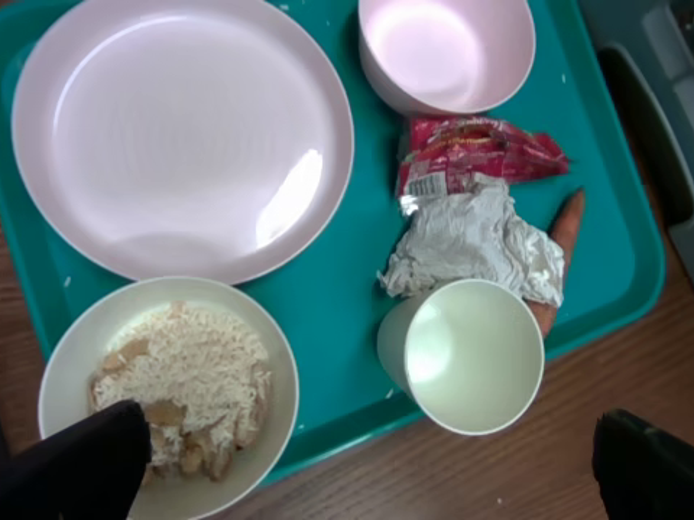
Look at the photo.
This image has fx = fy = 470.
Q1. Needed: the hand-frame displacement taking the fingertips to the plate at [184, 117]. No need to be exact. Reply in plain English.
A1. 115 mm left, 25 mm up and 225 mm forward in the hand's frame.

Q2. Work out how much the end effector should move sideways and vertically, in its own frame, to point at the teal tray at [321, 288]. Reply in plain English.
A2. To center the teal tray at [321, 288] on the tool axis, the gripper moves 33 mm left and 76 mm down.

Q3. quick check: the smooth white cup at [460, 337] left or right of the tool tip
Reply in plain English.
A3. Hmm, right.

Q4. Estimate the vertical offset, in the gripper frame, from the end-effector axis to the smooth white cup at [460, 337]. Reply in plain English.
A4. For the arm to point straight at the smooth white cup at [460, 337], its up/down shift in the gripper's frame is 101 mm down.

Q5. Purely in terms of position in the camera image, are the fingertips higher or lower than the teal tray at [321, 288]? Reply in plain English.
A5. In the camera image, the fingertips appear lower than the teal tray at [321, 288].

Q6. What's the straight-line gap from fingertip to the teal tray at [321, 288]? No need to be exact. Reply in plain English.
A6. About 209 mm straight-line.

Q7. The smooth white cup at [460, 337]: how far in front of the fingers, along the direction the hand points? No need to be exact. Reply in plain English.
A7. 175 mm or so.

